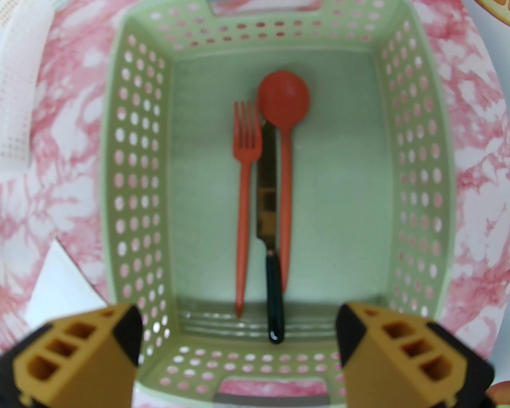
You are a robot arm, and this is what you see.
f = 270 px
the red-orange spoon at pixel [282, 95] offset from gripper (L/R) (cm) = right 3
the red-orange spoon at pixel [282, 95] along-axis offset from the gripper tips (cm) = 14
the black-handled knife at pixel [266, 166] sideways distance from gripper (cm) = right 2
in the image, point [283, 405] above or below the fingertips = below
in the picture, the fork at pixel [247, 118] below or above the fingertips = above
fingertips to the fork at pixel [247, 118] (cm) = right 0; up 4; forward 16
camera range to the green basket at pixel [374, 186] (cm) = 20
